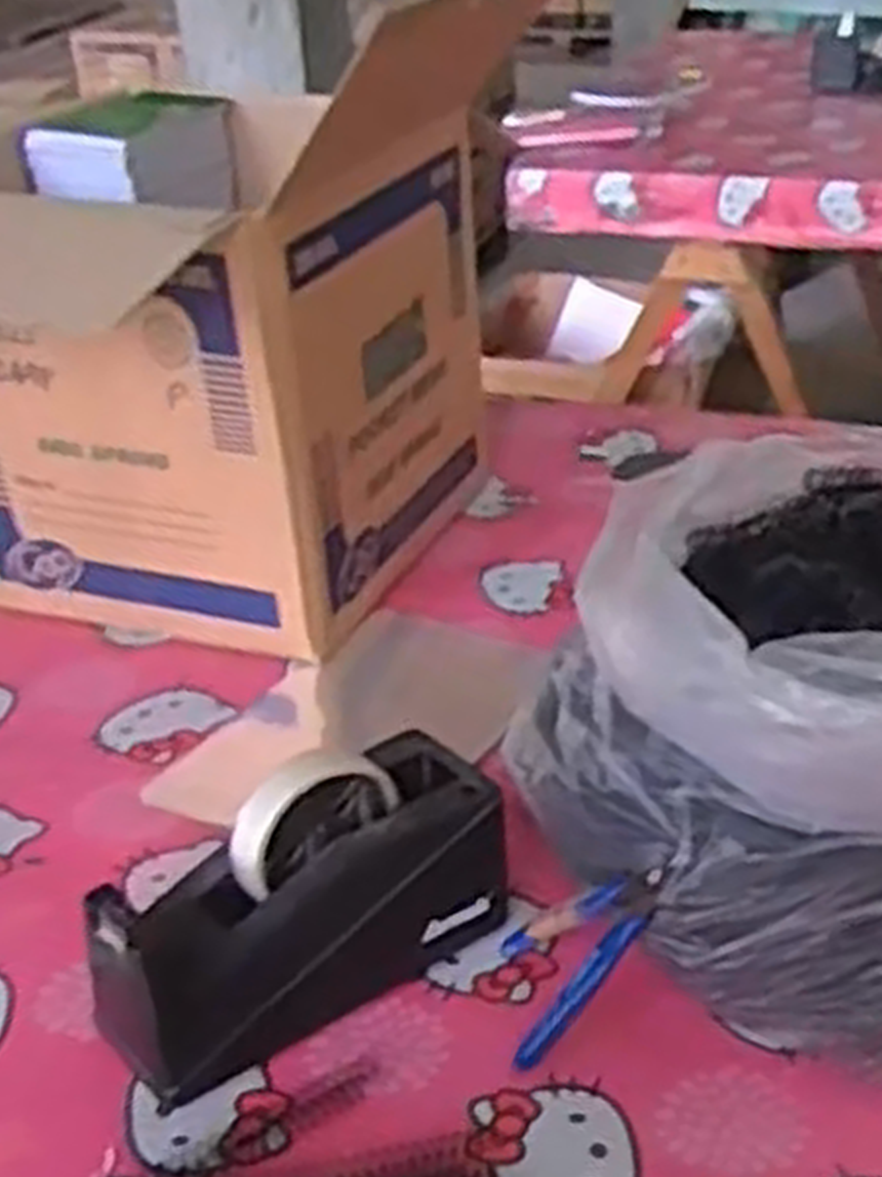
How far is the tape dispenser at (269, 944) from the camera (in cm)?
70.5
